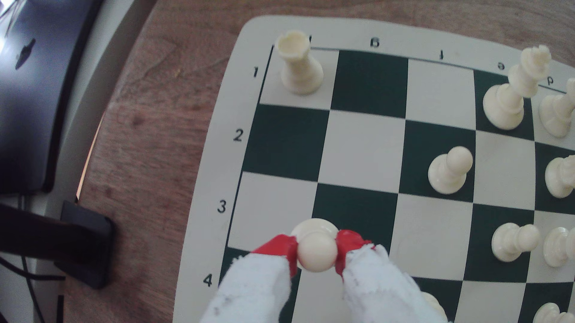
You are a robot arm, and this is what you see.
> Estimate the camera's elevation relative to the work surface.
The camera is 169 millimeters above the work surface.
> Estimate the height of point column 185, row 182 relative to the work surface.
Measured up from the work surface, point column 185, row 182 is at 0 millimeters.
